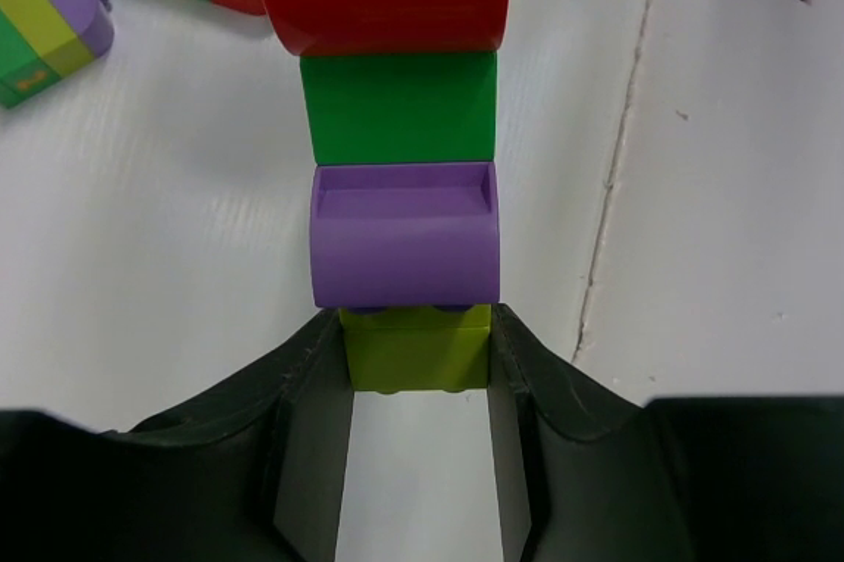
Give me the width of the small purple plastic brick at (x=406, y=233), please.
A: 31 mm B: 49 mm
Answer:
A
